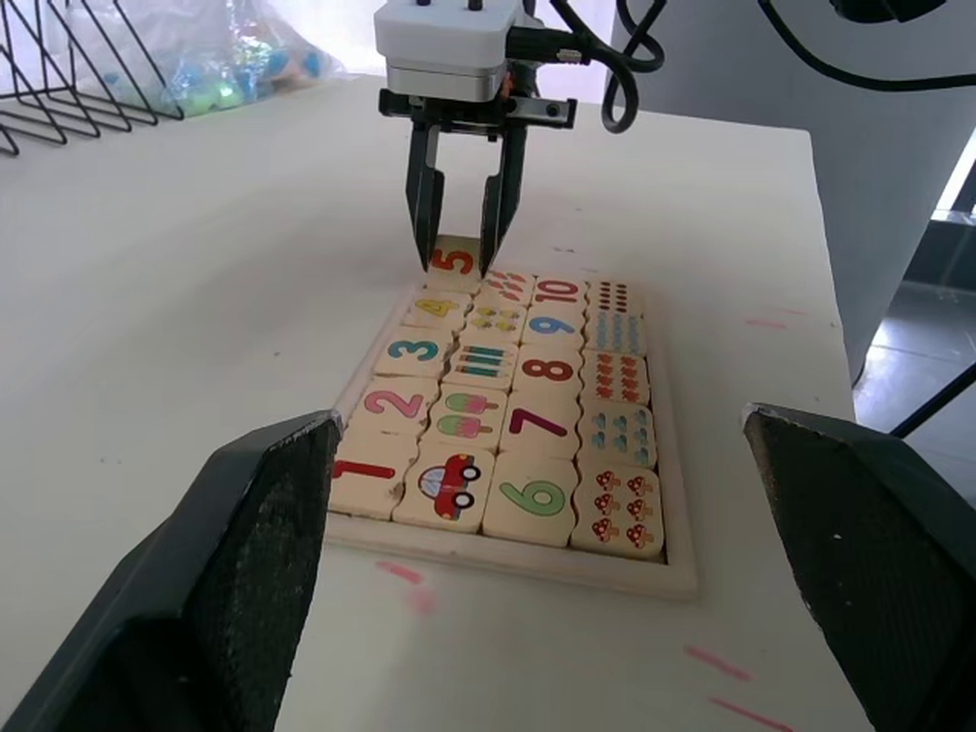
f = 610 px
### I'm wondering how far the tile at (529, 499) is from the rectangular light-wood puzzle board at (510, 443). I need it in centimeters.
Close to 3 cm.

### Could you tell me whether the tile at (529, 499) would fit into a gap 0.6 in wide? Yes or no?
No

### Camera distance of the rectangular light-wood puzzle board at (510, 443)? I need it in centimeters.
I'd say 22 cm.

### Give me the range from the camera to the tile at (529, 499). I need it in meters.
Around 0.20 m.

